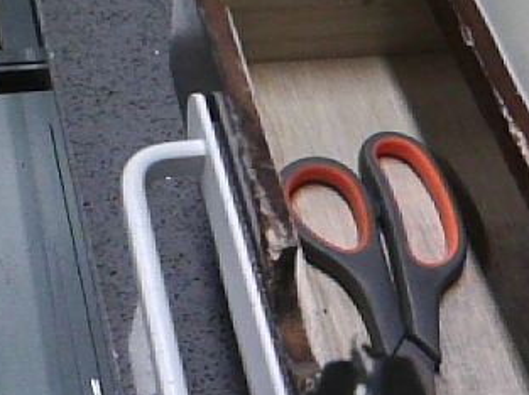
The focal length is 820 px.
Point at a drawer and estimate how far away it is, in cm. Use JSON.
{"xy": [316, 56], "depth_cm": 36.5}
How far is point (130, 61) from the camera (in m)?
0.503
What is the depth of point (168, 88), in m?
0.501
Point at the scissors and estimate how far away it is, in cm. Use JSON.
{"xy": [394, 284], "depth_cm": 30.6}
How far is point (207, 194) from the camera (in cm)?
28.1
